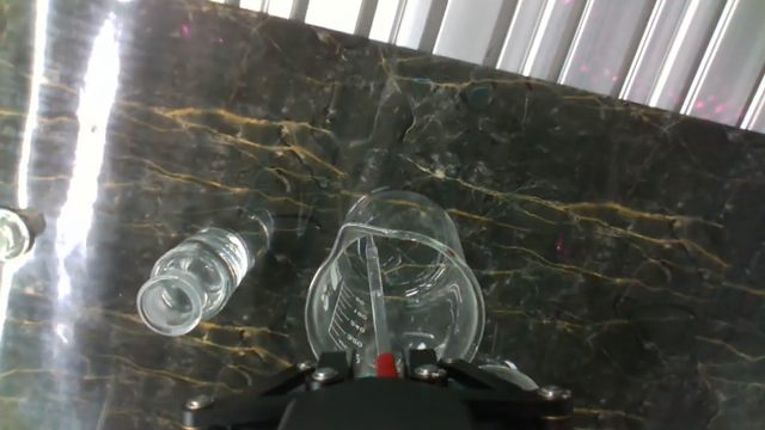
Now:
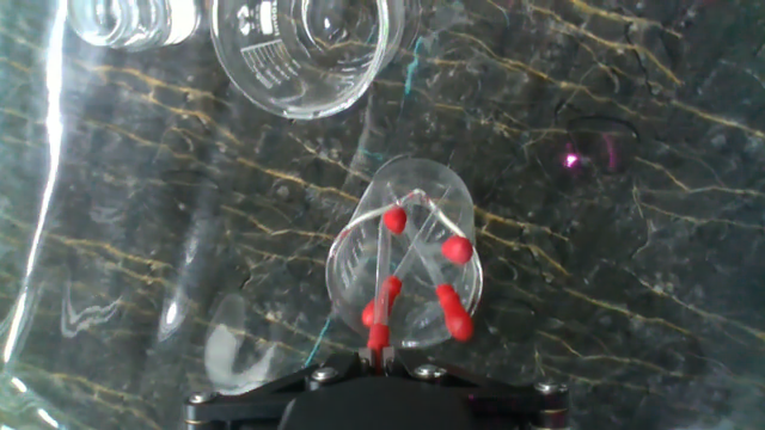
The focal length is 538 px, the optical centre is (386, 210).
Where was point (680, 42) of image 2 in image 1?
[722, 231]
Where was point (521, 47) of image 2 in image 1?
[572, 251]
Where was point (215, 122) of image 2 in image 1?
[273, 353]
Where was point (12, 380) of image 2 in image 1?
out of view
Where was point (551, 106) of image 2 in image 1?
[609, 300]
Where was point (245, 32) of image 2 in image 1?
[327, 308]
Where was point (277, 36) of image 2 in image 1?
[340, 280]
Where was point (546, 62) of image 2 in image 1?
[598, 262]
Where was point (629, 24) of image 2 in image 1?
[671, 221]
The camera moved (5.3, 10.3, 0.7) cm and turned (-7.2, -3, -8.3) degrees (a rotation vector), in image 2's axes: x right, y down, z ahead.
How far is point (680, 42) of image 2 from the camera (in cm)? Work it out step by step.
Match in image 1: (722, 231)
Lens distortion: small
With the camera's turn undone = (722, 231) rotated by (7.2, 3, 8.3) degrees = (760, 215)
Parallax in y = 215 − 42 = 173 px
Pixels from centre = 215 − 210 = 5 px
Depth = (focal length × move down − pixels from centre × move ahead) ÷ parallax = (538 × 10.3 − 5 × 0.7) ÷ 173 = (5541.4 − 3.5) ÷ 173 = 5537.9 ÷ 173 = 32.0 cm
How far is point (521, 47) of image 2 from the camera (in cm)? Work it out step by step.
Match in image 1: (572, 251)
Lens distortion: small
With the camera's turn undone = (572, 251) rotated by (7.2, 3, 8.3) degrees = (600, 213)
Parallax in y = 213 − 47 = 166 px
Pixels from centre = 213 − 210 = 3 px
Depth = (focal length × move down − pixels from centre × move ahead) ÷ parallax = (538 × 10.3 − 3 × 0.7) ÷ 166 = (5541.4 − 2.1) ÷ 166 = 5539.3 ÷ 166 = 33.4 cm
